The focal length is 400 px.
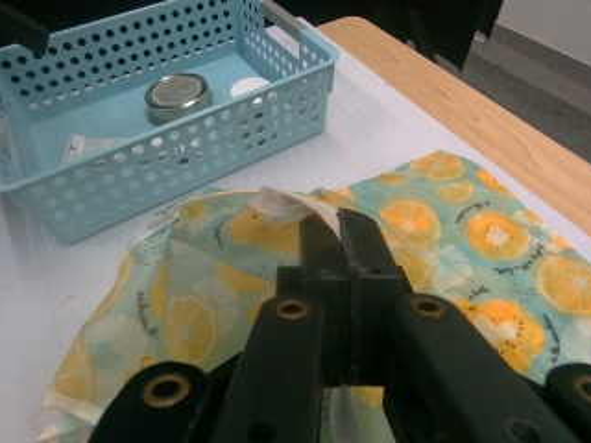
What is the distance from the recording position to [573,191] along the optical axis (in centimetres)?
37.7

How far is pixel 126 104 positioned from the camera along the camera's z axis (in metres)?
0.458

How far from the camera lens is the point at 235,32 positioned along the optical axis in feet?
1.636

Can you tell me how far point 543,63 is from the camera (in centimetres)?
157.3

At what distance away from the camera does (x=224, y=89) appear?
1.536 feet

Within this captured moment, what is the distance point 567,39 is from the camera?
1.472 m

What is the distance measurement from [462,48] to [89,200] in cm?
130.1

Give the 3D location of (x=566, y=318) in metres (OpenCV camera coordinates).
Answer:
(0.187, 0.067, 0.274)

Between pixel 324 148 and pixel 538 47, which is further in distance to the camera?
pixel 538 47

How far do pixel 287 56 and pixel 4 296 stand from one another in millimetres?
341

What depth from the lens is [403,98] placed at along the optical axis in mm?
445

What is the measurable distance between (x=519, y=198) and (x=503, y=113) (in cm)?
15.2

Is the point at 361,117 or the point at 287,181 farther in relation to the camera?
the point at 361,117

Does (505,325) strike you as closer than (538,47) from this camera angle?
Yes

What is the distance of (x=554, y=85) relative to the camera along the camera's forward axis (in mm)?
1504

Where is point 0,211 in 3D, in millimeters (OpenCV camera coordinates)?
(-272, -9, 370)

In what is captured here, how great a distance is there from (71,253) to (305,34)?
28.8 cm

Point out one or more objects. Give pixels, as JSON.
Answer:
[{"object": "cloth", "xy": [283, 205]}]
